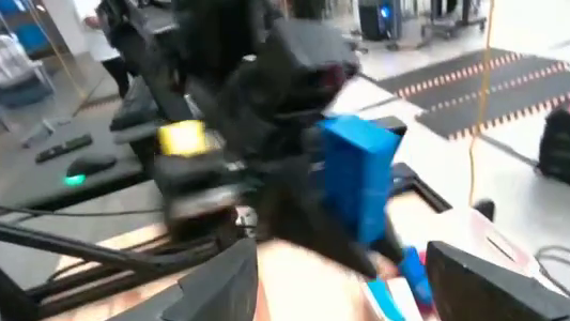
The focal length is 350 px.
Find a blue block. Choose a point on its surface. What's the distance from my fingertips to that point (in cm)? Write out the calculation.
Where the fingertips would meet: at (346, 254), depth ≈ 10.9 cm
Blue block: at (358, 144), depth ≈ 17.6 cm
Forward = object depth − fingertip depth = 17.6 − 10.9 = 6.7 cm
Right of the fingertips ≈ 1.3 cm
Down from the fingertips ≈ -4.4 cm
Distance = √(forward² + right² + down²) = √(6.7² + 1.3² + (-4.4)²) = 8.1 cm
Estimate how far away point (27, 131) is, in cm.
368.3
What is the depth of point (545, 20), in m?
4.425
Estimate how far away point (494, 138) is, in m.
2.471
